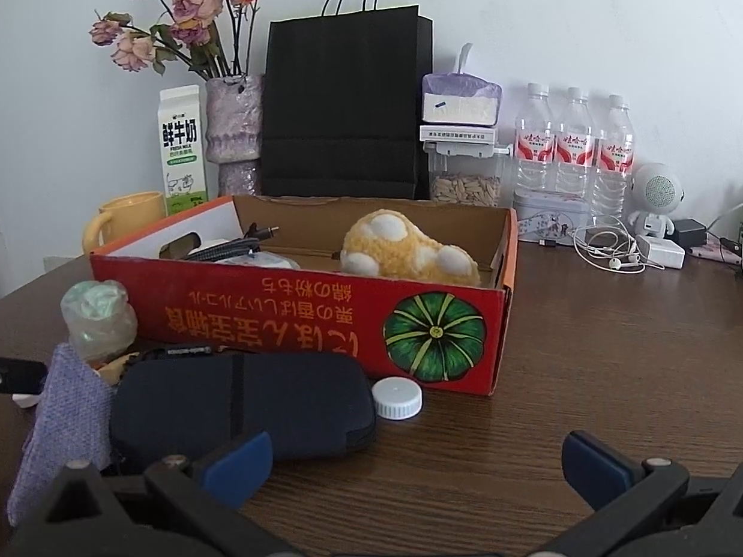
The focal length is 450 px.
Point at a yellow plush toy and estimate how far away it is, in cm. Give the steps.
Location: (412, 249)
Edges: (343, 240), (469, 252)
Size in the image = sqrt((469 - 343)^2 + (252 - 240)^2) = 127 px
Physical size ≈ 8.7 cm
Depth = focal length * physical size / size in the image = 450 * 8.7 / 127 = 30.8 cm
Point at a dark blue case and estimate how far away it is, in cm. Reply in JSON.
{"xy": [243, 411], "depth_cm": 20.2}
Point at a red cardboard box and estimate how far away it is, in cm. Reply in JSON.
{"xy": [297, 327], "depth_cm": 27.2}
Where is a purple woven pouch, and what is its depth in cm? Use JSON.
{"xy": [63, 423], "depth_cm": 15.1}
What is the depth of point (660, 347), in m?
0.33
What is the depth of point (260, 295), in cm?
26.7
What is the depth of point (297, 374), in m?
0.23
